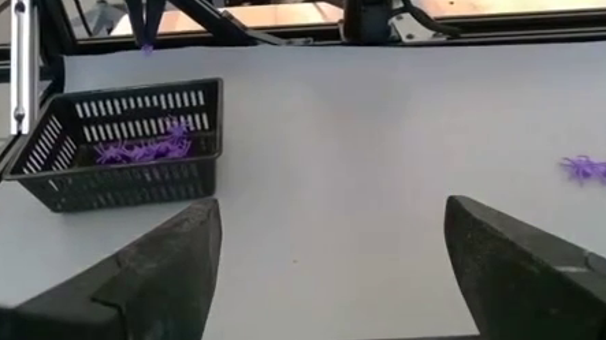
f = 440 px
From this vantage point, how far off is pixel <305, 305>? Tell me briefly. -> From where the picture was taken, pixel <305, 305> is about 0.284 meters away.
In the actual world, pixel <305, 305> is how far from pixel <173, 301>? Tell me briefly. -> The actual distance between pixel <305, 305> and pixel <173, 301> is close to 0.220 meters.
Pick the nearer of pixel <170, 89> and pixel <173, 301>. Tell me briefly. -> Of pixel <173, 301> and pixel <170, 89>, the one nearer the lens is pixel <173, 301>.
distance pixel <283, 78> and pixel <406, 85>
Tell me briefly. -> distance from pixel <283, 78> to pixel <406, 85> is roughly 0.131 meters
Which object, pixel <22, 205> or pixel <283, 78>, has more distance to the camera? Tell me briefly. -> Of pixel <22, 205> and pixel <283, 78>, the camera is farther from pixel <283, 78>.
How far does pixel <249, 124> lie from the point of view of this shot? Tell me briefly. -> From the lens, pixel <249, 124> is about 0.423 meters away.
